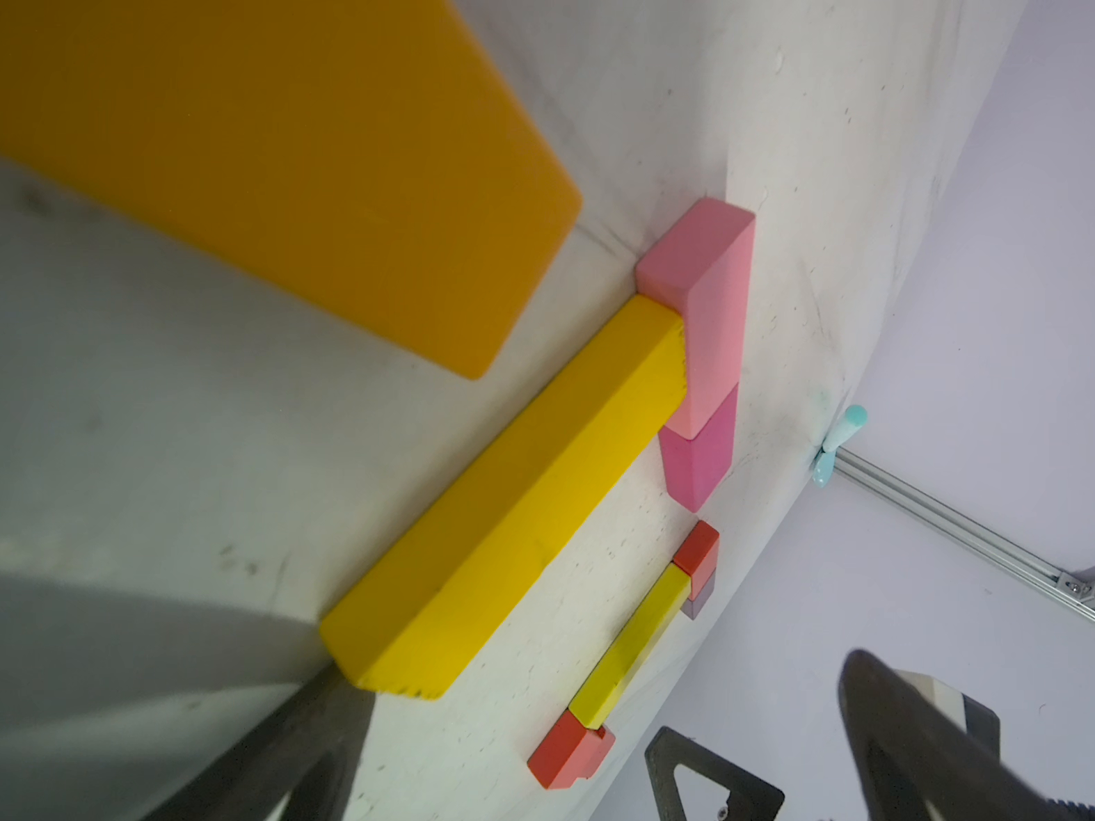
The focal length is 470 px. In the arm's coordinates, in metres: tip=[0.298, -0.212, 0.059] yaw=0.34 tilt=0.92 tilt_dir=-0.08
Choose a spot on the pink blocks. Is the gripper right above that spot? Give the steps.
Pink blocks: at (709, 326)
Spot straight below the gripper: (525, 595)
Gap right in the image ≈ 0.067 m
Gap up in the image ≈ 0.033 m
Image right, in the arm's axes = (cos(yaw), sin(yaw)) = (cos(0.34), sin(0.34)) = (0.943, 0.333)
Image up, in the arm's axes = (-sin(yaw), cos(yaw)) = (-0.333, 0.943)
Move = gap right × image right + gap up × image up = 0.067 × (0.943, 0.333) + 0.033 × (-0.333, 0.943) = (0.052, 0.053) m
Target = tip + move = (0.298, -0.212) + (0.052, 0.053) = (0.350, -0.159) m
Length of the move = √(0.052² + 0.053²) = 0.074 m
Lined up (within 0.02 m)? 0.074 ≥ 0.02, so no
